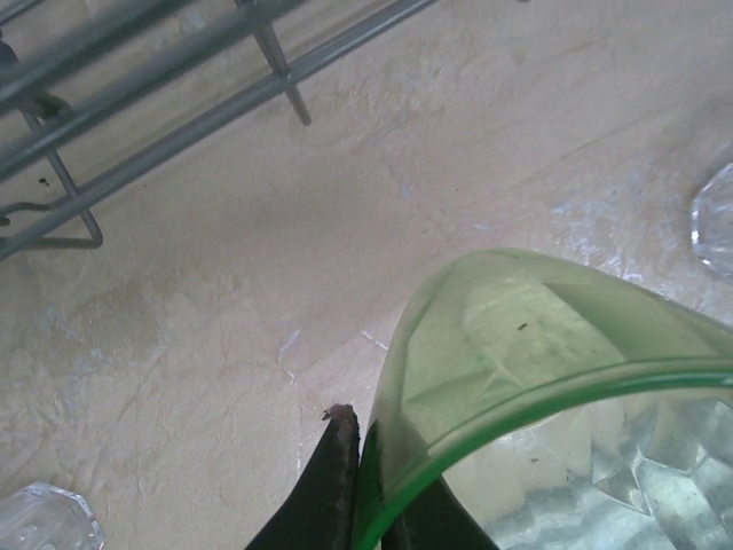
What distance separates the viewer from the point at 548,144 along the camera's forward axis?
0.229 metres

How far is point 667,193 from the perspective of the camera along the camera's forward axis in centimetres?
22.9

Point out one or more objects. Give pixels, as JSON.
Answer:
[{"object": "green translucent plastic cup", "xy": [514, 344]}]

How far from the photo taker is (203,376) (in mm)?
238

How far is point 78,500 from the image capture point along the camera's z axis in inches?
9.44

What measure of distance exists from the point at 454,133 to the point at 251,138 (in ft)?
0.345

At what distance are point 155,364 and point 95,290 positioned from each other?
0.167ft

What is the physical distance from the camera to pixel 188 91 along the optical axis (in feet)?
0.760

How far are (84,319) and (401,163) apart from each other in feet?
0.618

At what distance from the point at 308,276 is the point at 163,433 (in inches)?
4.59

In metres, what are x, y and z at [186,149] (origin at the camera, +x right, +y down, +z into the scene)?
(-0.092, -0.064, 0.233)

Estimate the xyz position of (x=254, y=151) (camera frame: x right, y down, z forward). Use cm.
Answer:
(-5.6, -6.3, 23.2)

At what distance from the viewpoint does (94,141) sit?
0.233m

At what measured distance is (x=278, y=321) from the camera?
236 mm

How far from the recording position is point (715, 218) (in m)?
0.223
